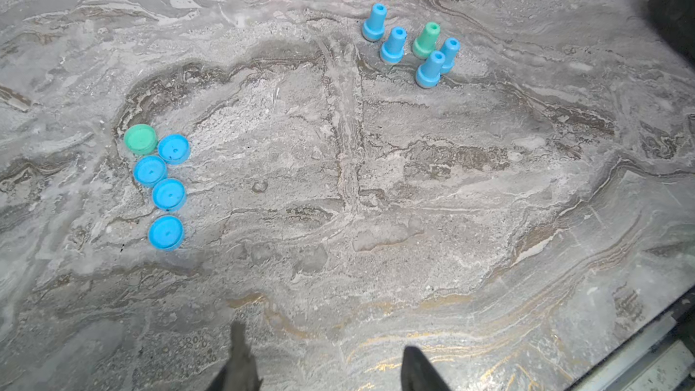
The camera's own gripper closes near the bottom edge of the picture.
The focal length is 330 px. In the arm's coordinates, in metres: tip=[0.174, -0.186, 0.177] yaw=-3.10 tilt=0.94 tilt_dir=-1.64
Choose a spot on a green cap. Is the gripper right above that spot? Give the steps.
Green cap: at (424, 45)
Spot straight below the gripper: (293, 359)
Error right in the picture ≈ 0.131 m
Error up in the picture ≈ 0.298 m
Picture right, in the arm's axes = (cos(yaw), sin(yaw)) = (cos(-3.10), sin(-3.10)) = (-0.999, -0.042)
Picture up, in the arm's axes = (-sin(yaw), cos(yaw)) = (0.042, -0.999)
Move = error right × picture right + error up × picture up = 0.131 × (-0.999, -0.042) + 0.298 × (0.042, -0.999) = (-0.118, -0.303) m
Goal = tip + move = (0.174, -0.186) + (-0.118, -0.303) = (0.056, -0.489) m
Length of the move = √((-0.118)² + (-0.303)²) = 0.325 m
Lined up (within 0.02 m)? 0.325 ≥ 0.02, so no
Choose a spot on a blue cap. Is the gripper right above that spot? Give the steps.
Blue cap: at (166, 233)
Spot straight below the gripper: (293, 359)
Error right in the picture ≈ -0.108 m
Error up in the picture ≈ 0.086 m
Picture right, in the arm's axes = (cos(yaw), sin(yaw)) = (cos(-3.10), sin(-3.10)) = (-0.999, -0.042)
Picture up, in the arm's axes = (-sin(yaw), cos(yaw)) = (0.042, -0.999)
Move = error right × picture right + error up × picture up = -0.108 × (-0.999, -0.042) + 0.086 × (0.042, -0.999) = (0.112, -0.081) m
Goal = tip + move = (0.174, -0.186) + (0.112, -0.081) = (0.286, -0.267) m
Length of the move = √(0.112² + (-0.081)²) = 0.138 m
Lined up (within 0.02 m)? 0.138 ≥ 0.02, so no
